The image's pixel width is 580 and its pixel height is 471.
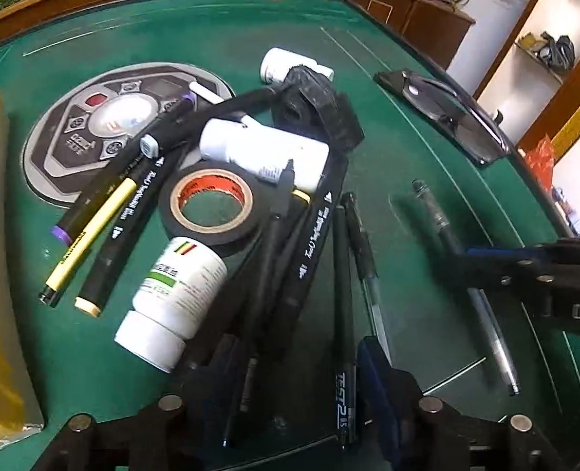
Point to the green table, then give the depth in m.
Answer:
[355,35], 0.410 m

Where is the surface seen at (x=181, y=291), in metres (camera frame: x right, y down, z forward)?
(-0.046, 0.023, 0.126)

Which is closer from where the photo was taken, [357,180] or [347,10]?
[357,180]

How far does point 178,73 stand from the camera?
0.889 feet

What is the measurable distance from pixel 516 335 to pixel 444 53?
5.325ft

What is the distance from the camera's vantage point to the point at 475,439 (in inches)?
2.18

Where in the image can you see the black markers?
(313, 244)

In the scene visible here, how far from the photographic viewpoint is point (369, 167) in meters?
0.238

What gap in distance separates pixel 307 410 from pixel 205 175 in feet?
0.475

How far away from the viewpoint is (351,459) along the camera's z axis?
0.126m

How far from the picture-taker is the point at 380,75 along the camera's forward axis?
315 millimetres

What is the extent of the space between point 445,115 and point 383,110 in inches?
2.74

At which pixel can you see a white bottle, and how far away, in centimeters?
(174,302), 12.4 centimeters

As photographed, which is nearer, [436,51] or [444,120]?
[444,120]

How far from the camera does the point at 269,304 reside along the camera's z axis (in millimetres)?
148

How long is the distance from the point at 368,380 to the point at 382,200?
0.154m

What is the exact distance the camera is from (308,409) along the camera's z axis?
0.137 metres

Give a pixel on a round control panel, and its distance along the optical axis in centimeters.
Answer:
(118, 121), 22.2 centimeters

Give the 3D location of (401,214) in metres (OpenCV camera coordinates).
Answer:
(0.080, -0.016, 0.217)

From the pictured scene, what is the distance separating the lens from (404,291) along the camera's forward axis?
0.183m
